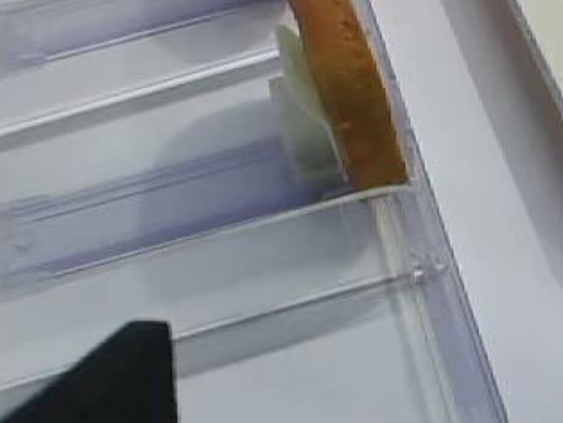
I want to know how far the spot at x=355, y=276 is from the camera. Give it in centimeters.
Answer:
roughly 31.8 cm
Which is nearer to the camera, would you say: the spot at x=488, y=221 or the spot at x=196, y=72?
Answer:
the spot at x=488, y=221
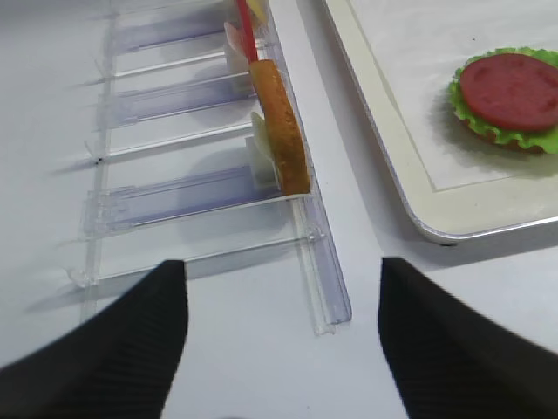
I want to know how far the spot at x=522, y=249 is from the camera. Give it in centimeters.
Answer:
roughly 29.2 cm
Which is nearer to the camera, would you say: the spot at x=202, y=309 or the spot at x=484, y=30?
Answer:
the spot at x=202, y=309
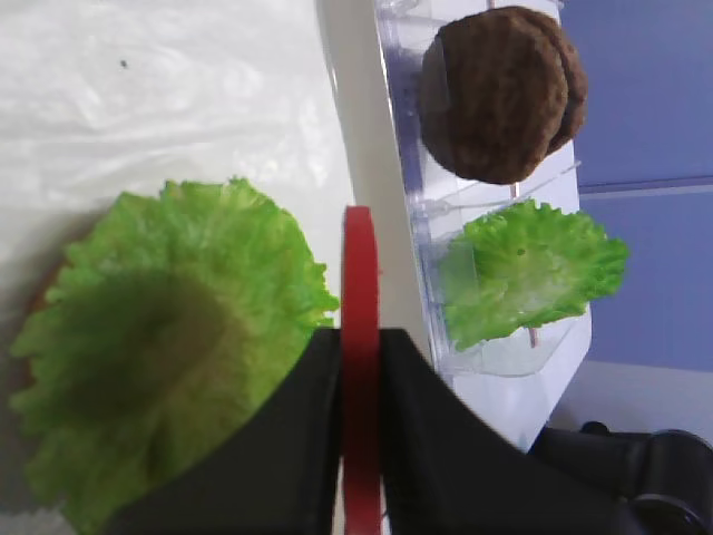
I want to know how far the spot at x=69, y=49 is from the camera. Give it in centimeters.
Answer:
roughly 16.5 cm
Which is nearer to the camera, would you say: the spot at x=220, y=244 or the spot at x=120, y=483?
Answer:
the spot at x=120, y=483
